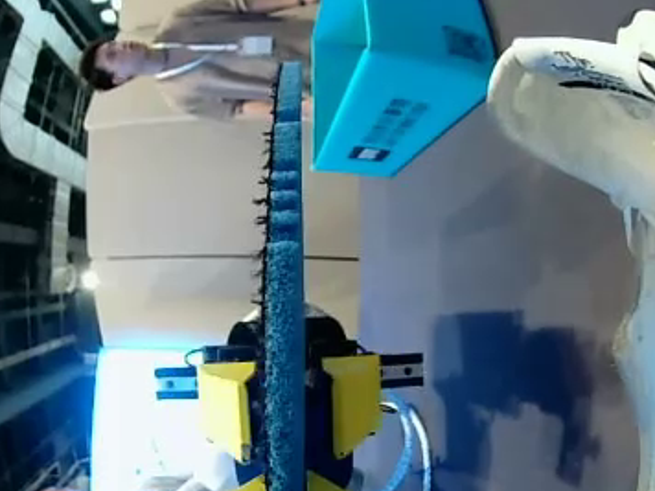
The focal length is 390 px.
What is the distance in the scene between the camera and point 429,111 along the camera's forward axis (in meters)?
0.431

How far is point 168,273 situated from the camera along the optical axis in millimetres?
1813

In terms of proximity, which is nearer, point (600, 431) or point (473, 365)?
point (600, 431)

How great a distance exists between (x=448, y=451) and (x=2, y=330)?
552.3cm

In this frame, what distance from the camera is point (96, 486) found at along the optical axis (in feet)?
4.336

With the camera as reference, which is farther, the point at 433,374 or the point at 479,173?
the point at 433,374

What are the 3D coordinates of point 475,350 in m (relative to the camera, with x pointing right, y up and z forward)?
(0.162, -0.106, 0.388)

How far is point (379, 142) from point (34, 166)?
557.6 cm

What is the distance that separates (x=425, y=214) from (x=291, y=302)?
1.616ft

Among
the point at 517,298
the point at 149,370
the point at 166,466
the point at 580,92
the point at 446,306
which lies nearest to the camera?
the point at 580,92

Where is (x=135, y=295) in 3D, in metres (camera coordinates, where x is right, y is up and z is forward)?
(-0.983, -0.223, 1.807)

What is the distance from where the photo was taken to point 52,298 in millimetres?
4784

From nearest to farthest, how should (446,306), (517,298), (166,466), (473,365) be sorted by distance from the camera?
(517,298) → (473,365) → (446,306) → (166,466)

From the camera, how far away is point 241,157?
1.780 m

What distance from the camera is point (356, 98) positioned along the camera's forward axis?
1.360 ft

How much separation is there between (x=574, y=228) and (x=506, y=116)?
21.1 cm

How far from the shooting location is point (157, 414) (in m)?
1.588

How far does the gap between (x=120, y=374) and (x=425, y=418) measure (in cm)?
167.8

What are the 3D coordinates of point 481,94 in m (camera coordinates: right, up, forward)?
(0.165, 0.169, 0.376)

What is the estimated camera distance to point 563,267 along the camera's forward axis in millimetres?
268

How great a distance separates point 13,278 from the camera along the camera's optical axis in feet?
12.953

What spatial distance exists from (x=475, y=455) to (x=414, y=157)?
0.426 m

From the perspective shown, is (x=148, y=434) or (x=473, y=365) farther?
(x=148, y=434)
